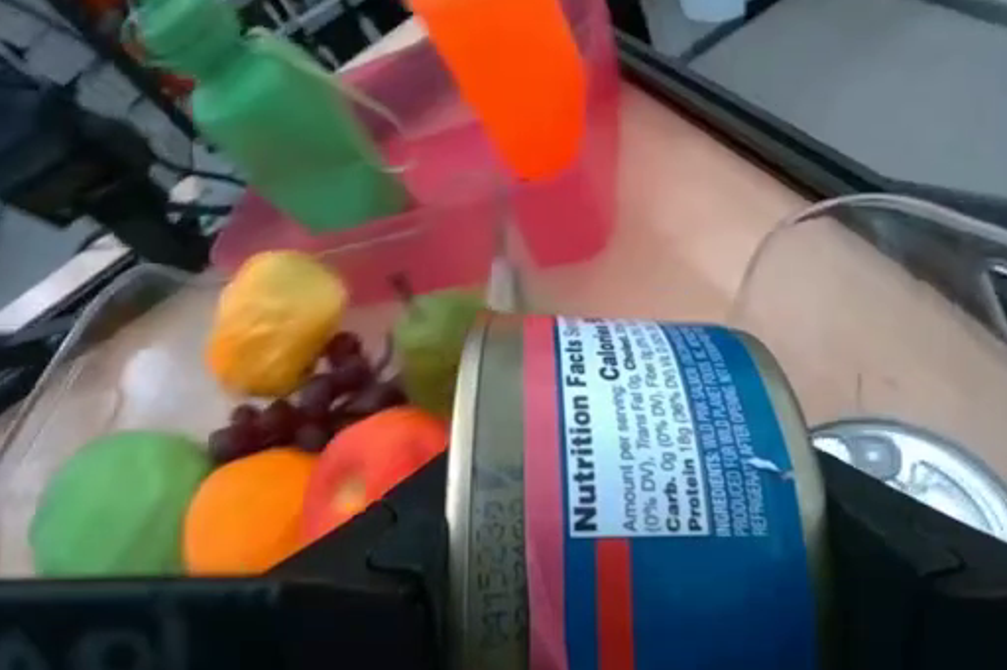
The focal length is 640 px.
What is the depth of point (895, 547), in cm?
6.3
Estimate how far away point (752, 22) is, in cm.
210.5
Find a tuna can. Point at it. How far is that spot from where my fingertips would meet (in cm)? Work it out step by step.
Where the fingertips would meet: at (619, 444), depth ≈ 10.9 cm
Tuna can: at (636, 500), depth ≈ 7.3 cm
Forward = object depth - fingertip depth = 7.3 - 10.9 = -3.6 cm
Right of the fingertips ≈ -0.2 cm
Down from the fingertips ≈ 0.0 cm
Straight-line distance = √(forward² + right² + down²) = √((-3.6)² + (-0.2)² + 0.0²) = 3.6 cm
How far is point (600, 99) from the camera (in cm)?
37.7
